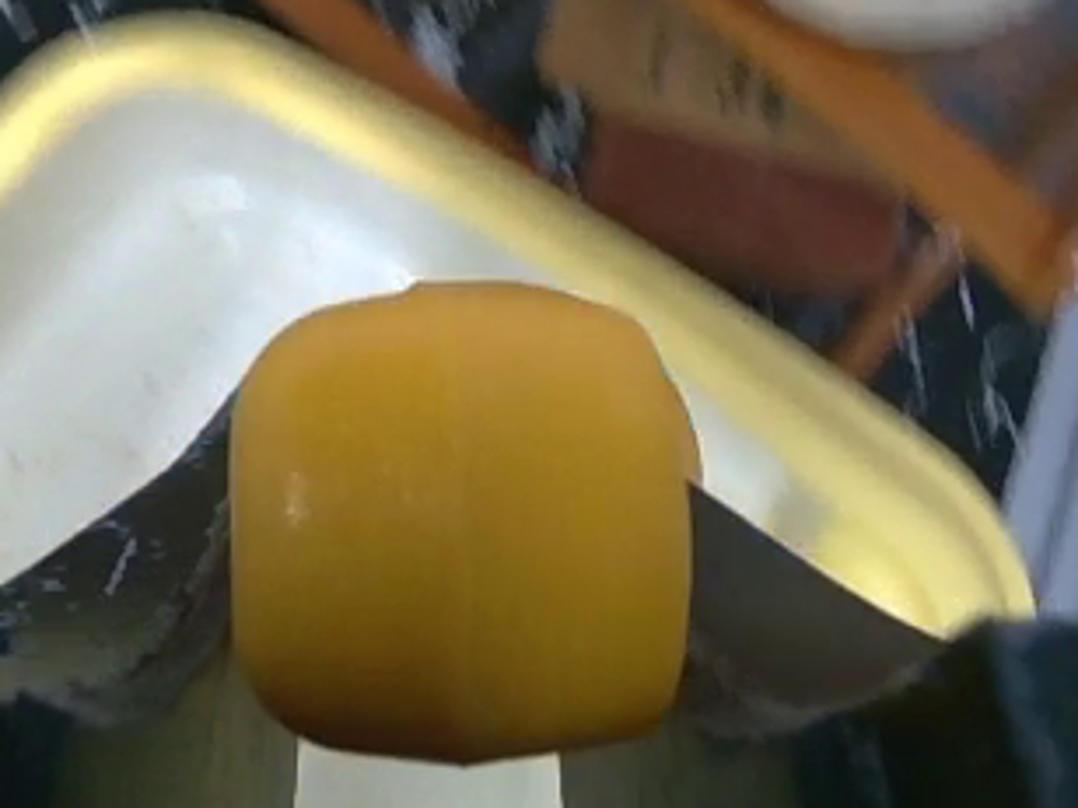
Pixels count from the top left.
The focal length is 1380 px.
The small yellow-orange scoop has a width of 27 millimetres.
